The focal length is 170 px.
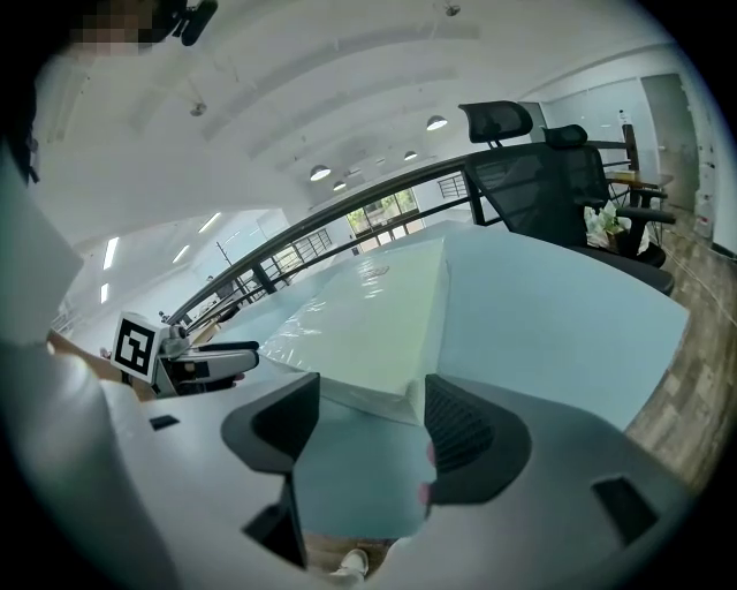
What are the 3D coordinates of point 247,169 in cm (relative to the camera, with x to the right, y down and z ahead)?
(-294.6, -292.8, 324.1)

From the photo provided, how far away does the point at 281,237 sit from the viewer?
94.2 cm

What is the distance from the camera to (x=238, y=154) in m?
2.895

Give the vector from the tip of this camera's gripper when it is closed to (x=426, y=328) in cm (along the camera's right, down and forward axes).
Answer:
(6.2, -1.6, 4.4)

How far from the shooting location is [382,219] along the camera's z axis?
7.741 meters

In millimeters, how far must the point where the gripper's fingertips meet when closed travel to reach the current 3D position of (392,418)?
86

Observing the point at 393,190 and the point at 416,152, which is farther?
the point at 416,152

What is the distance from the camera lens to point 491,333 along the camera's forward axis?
0.172m

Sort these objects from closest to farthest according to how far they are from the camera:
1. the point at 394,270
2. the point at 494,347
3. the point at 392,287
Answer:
the point at 494,347 → the point at 392,287 → the point at 394,270

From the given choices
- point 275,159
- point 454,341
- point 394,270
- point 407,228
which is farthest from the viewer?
point 407,228

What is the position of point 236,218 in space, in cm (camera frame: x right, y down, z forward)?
(-419.4, -227.2, 456.9)

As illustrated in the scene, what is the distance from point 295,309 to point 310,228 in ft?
1.920

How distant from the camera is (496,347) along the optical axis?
0.508 ft

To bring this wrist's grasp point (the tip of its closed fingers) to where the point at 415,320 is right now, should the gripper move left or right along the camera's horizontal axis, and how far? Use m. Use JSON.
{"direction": "right", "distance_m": 0.055}

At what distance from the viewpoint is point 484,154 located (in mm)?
447

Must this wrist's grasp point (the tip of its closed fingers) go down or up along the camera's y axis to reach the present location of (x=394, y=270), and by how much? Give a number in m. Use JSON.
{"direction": "up", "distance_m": 0.084}

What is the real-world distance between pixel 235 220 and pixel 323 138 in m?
3.723

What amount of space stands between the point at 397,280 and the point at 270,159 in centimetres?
564.3

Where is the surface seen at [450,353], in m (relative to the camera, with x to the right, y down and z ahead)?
(0.095, 0.073, 0.177)

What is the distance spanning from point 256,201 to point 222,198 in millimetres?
1112

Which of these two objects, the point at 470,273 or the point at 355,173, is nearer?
the point at 470,273

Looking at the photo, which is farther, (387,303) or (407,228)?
(407,228)

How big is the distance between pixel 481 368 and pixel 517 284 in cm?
16.1

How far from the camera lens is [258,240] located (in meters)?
5.132

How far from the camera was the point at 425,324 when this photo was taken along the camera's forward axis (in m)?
0.155

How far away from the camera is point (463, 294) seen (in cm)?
25.3

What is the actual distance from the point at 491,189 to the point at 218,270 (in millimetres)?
7312
